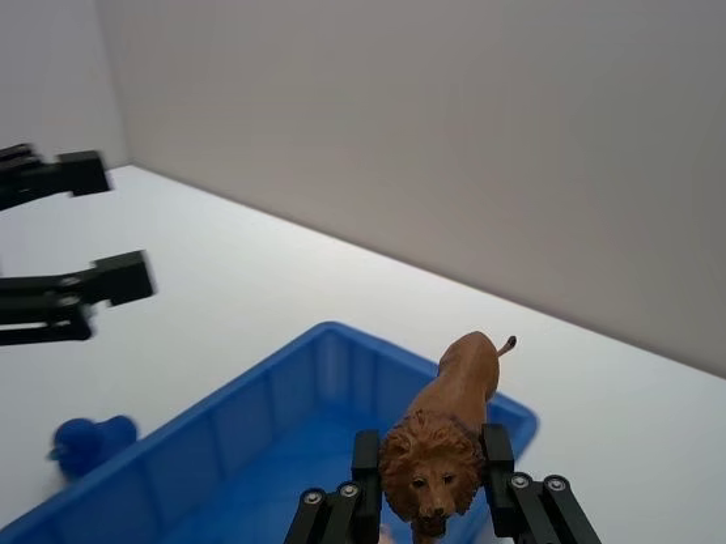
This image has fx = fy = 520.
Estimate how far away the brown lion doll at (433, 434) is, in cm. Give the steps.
Physical span ≈ 2.6 cm
Edge pixels: (397, 425), (478, 446)
Span in the image = √((478 − 397)² + (446 − 425)²) = 84 px
Distance from the camera = focal length × physical span ÷ span in the image = 520 × 2.6 ÷ 84 = 16.1 cm
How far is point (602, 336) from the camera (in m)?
0.532
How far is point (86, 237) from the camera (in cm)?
62.7
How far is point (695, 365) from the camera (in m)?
0.511
